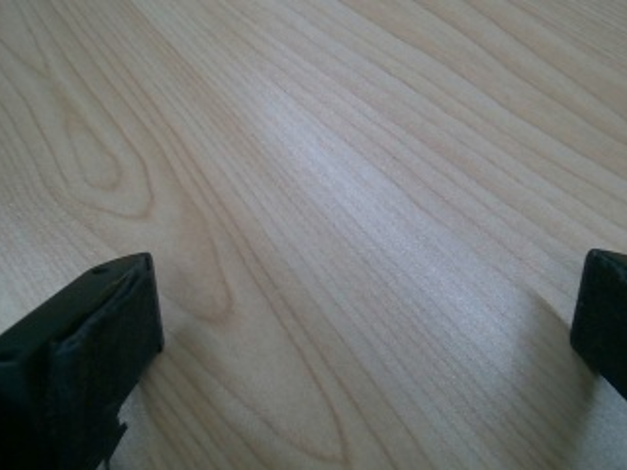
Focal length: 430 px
How far off is the spot at pixel (328, 120) from whoever took this picture? Report lengths in cm. Digits only. -> 12.5
I'd like to know which is nearer the camera: the spot at pixel (40, 69) or the spot at pixel (465, 234). -> spot at pixel (465, 234)
For this image, determine the depth of the spot at pixel (514, 343). Report lengths in cm. Digits only. -> 9.4
Please tell me whether the spot at pixel (441, 104) or the spot at pixel (300, 396) is farther from the camera. -> spot at pixel (441, 104)
I want to know how far the spot at pixel (396, 318) is from the camera. Report lengths in cm. Digits only. -> 9.7
Not the pixel distance, the real one: how far is the spot at pixel (396, 318) from the spot at pixel (514, 343)? Report lengths in cm. Digits only. -> 2.7
